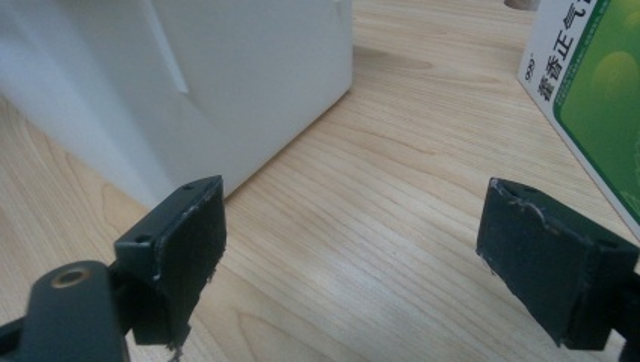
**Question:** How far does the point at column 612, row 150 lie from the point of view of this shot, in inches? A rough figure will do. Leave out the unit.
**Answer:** 6

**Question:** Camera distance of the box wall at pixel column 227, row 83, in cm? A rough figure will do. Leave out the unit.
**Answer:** 14

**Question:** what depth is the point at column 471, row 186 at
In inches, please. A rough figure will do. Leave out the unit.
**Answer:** 6

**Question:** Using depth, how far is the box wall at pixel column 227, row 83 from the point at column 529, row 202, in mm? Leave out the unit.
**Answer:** 119

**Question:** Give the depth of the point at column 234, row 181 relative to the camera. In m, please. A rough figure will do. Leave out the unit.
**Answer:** 0.17

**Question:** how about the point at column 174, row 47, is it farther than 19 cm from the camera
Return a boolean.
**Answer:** False

